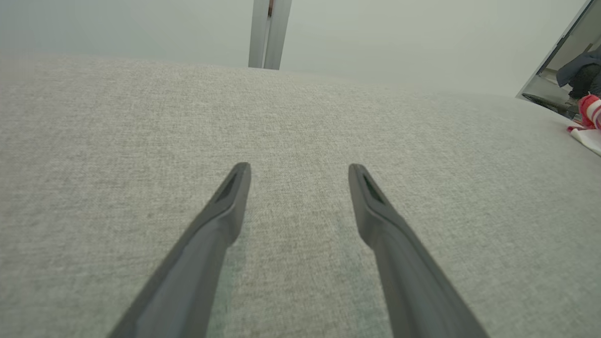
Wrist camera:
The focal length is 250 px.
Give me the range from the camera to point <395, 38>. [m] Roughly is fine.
Around 0.63 metres
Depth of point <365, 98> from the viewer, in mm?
Around 258 millimetres
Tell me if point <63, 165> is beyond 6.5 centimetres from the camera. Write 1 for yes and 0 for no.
1
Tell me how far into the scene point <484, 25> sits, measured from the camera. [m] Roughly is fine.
Around 0.68 metres
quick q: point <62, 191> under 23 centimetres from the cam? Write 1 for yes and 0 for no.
1
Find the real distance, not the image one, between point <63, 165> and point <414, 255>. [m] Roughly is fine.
Around 0.15 metres
